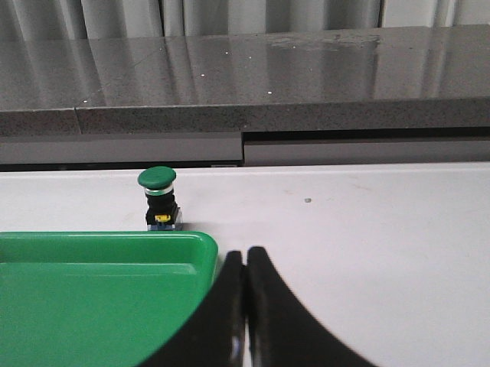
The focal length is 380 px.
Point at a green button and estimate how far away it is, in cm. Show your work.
Position in the image: (157, 177)
Edges: (138, 177), (175, 177)
Span in the image = 175 - 138 = 37 px
Actual span ≈ 3.7 cm
Distance = focal length × actual span / span in the image = 380 × 3.7 / 37 = 38.0 cm
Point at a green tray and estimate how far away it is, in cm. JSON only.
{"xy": [90, 298], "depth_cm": 34.1}
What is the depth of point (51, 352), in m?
0.29
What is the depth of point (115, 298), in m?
0.34
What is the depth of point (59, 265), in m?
0.38
